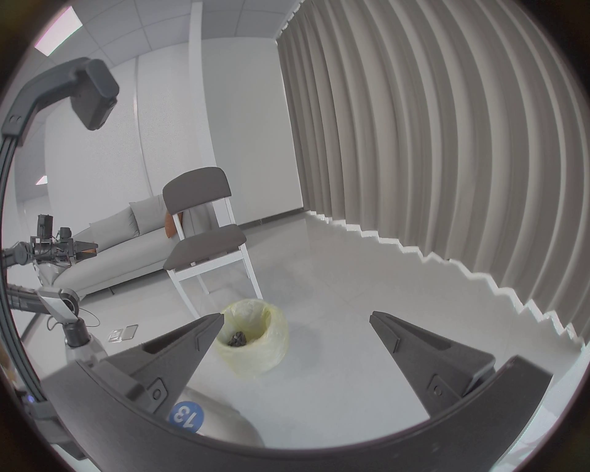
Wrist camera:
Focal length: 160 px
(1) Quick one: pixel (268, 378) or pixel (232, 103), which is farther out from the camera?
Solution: pixel (232, 103)
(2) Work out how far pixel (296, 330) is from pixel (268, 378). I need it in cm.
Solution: ~25.1 cm
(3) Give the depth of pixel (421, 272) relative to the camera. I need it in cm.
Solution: ~84.2 cm
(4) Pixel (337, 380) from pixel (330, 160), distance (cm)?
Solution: ~178.7 cm
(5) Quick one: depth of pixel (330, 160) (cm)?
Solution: ~159.7 cm
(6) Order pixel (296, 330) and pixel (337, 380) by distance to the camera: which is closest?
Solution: pixel (337, 380)
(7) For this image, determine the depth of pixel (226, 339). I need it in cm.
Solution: ~49.9 cm
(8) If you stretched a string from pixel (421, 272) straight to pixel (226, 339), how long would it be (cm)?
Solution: ~113.9 cm
